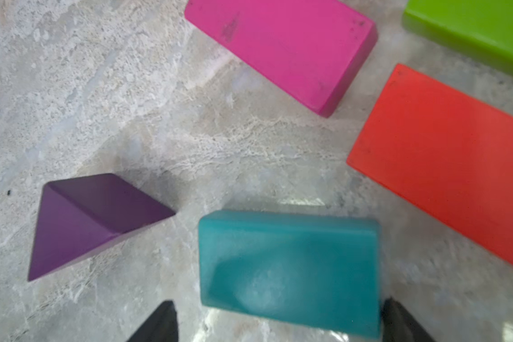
Side offset from my fingertips to the purple prism? Measure in cm. Round it. Number only. Positive means right.
Answer: -7
At what distance from the camera does the matte teal rectangular block at (x=292, y=268) appear? Measure in cm. Round it. Number only.
Answer: 9
